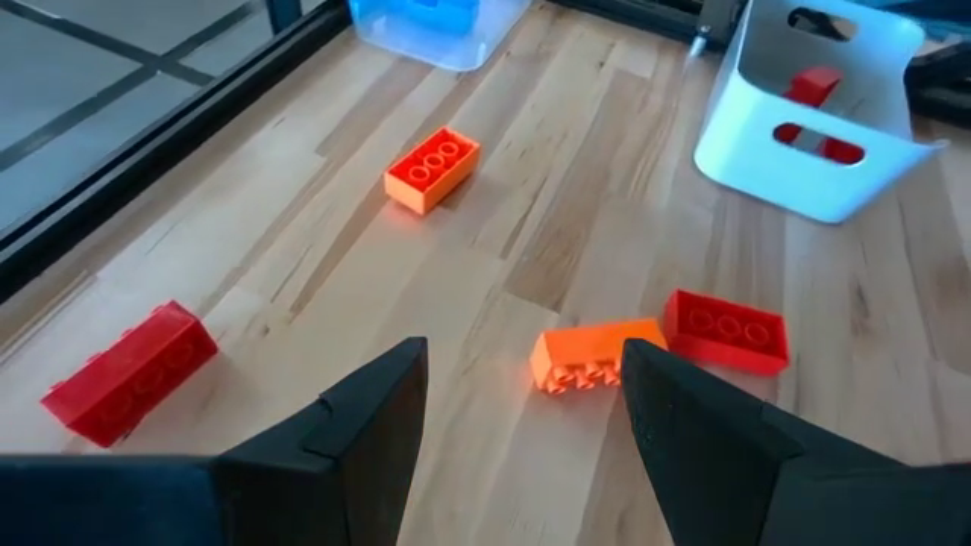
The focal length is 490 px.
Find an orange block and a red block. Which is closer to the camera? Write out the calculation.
Orange block: pixel (574, 358), depth ≈ 24.3 cm
Red block: pixel (132, 373), depth ≈ 21.4 cm
Compare the depths: 21.4 < 24.3
Closer: red block
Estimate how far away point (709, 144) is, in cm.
37.0
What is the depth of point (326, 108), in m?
0.379
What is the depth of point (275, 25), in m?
0.482
